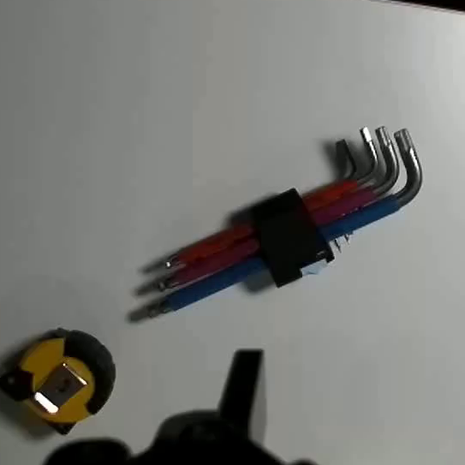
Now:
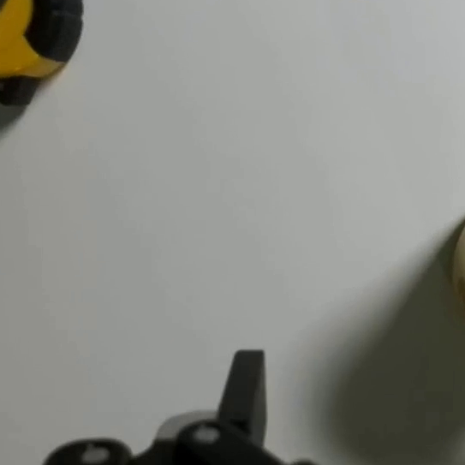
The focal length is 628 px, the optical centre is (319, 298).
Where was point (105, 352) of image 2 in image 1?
out of view
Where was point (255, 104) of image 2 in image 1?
hidden
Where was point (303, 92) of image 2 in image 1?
hidden
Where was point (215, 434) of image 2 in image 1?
on the gripper
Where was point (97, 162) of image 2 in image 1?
hidden
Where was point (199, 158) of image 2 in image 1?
hidden
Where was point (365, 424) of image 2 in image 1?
out of view
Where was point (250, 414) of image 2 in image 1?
on the gripper
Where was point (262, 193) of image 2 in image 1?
out of view
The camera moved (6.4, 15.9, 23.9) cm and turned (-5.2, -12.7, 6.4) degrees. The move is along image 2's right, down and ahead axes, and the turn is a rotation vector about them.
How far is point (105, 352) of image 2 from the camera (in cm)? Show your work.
In image 1: out of view, so can't triangulate
Depth by eye ≈ 33.6 cm
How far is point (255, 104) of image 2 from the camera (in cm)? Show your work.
In image 1: hidden, so can't triangulate
Depth by eye ≈ 29.8 cm
